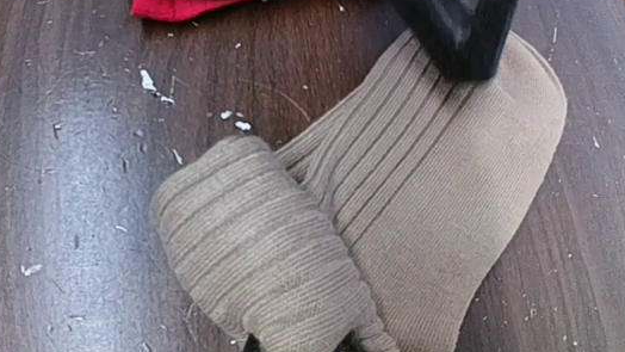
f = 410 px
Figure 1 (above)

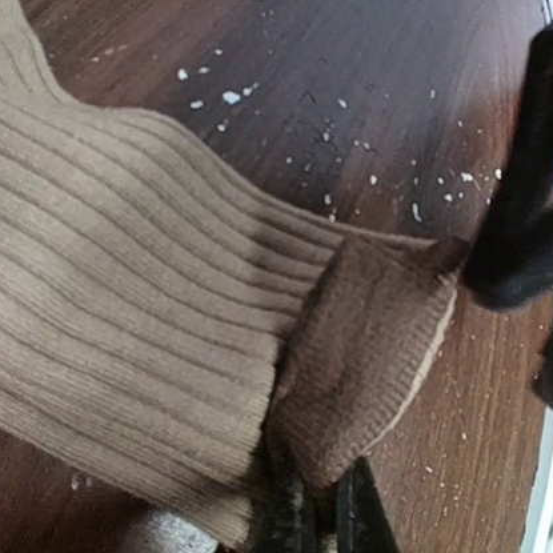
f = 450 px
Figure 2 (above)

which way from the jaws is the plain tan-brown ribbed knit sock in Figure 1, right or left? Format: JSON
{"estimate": "right"}
